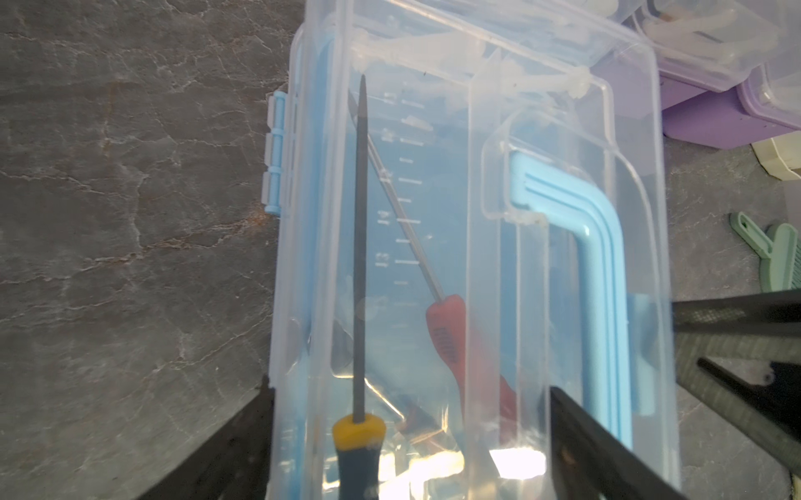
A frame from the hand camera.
1. how much to nudge the hand left or right for the lid at column 713, row 38
A rough figure will do. Write numbers in words.
twenty-two centimetres to the right
2. For the gripper to line up with the lid at column 713, row 38, what vertical move in the tool frame is needed? A rough figure will do. Write numbers in words.
twelve centimetres up
3. After a 23 centimetres push forward along its pointing axis, is the end effector still shy of the lid at column 713, row 38?
no
